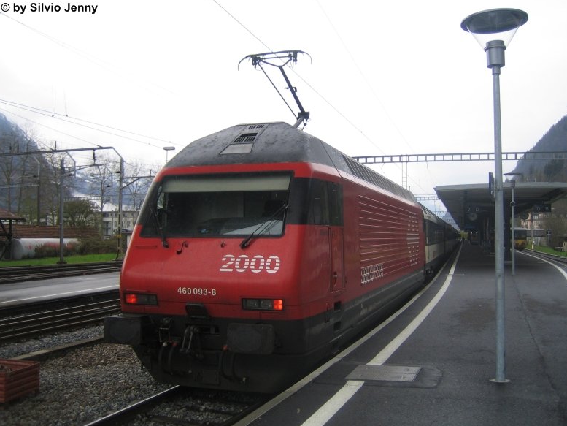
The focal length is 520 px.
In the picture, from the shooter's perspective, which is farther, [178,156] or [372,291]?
[372,291]

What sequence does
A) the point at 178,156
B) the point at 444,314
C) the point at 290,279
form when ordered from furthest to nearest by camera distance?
the point at 444,314, the point at 178,156, the point at 290,279

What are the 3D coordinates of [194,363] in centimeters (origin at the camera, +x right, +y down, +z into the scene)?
(-94, 158, 547)

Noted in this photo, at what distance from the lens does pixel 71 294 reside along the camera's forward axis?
53.5 feet

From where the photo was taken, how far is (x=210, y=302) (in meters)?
5.32

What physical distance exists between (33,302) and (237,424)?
10168mm

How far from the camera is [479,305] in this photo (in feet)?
38.7

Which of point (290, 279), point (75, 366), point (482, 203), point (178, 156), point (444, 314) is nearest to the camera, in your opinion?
point (290, 279)

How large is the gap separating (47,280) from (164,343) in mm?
18726

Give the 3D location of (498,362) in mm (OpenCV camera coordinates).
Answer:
(2450, 1702, 5898)

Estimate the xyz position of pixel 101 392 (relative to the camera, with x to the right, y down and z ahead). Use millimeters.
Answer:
(-2216, 2172, 6312)

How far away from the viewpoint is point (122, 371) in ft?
23.6

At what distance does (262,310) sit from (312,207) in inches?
49.8

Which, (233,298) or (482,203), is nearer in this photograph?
(233,298)

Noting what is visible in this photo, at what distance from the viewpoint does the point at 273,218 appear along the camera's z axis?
560cm

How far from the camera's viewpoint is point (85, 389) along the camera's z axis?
6.39m

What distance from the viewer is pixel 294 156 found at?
5.84 metres

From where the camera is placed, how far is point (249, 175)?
584 cm

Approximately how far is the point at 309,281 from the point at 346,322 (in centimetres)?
157

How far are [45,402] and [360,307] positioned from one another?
4185mm

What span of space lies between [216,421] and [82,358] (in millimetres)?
3887

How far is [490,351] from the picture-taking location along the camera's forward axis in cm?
752
